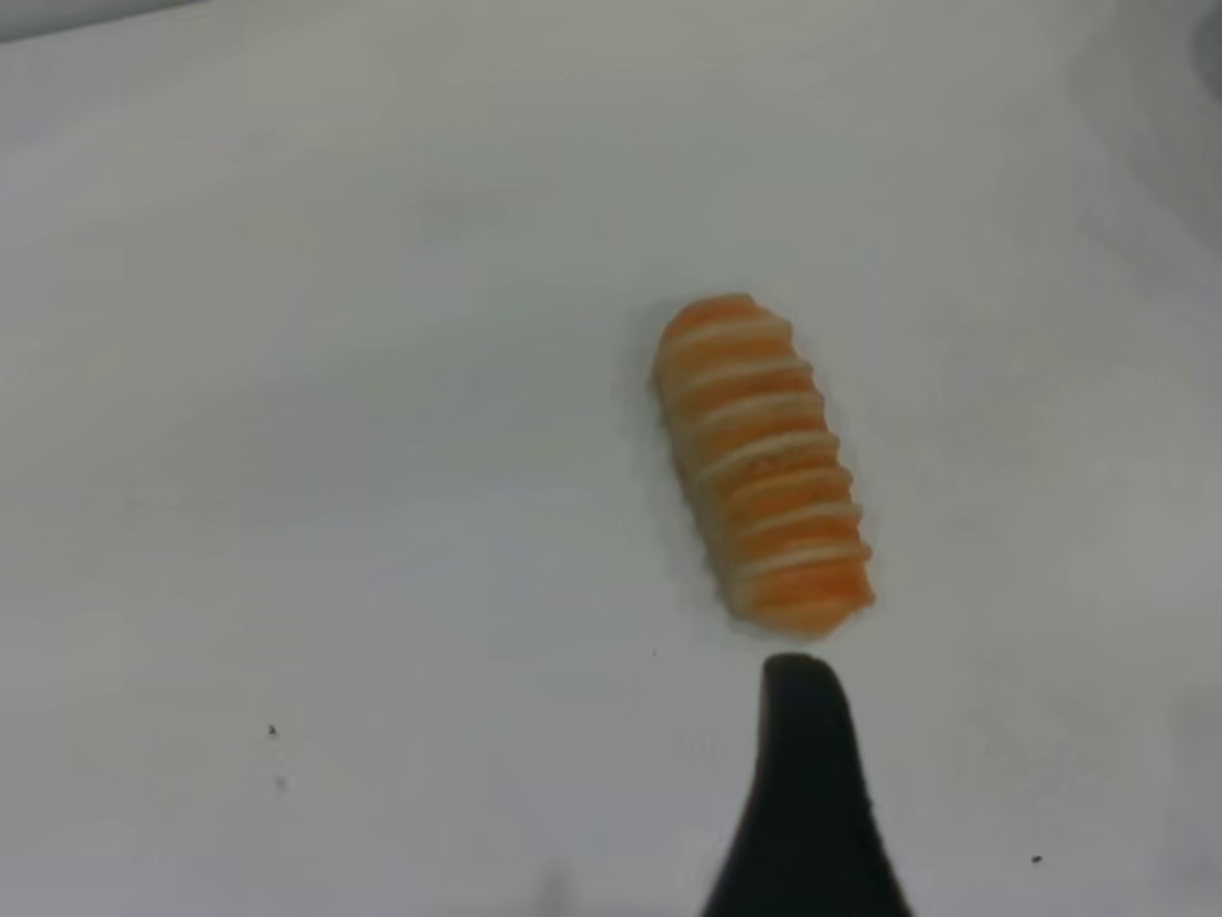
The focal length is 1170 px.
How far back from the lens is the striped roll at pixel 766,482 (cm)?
roughly 45 centimetres
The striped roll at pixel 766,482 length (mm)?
roughly 146 millimetres
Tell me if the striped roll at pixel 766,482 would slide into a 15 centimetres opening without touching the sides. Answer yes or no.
yes
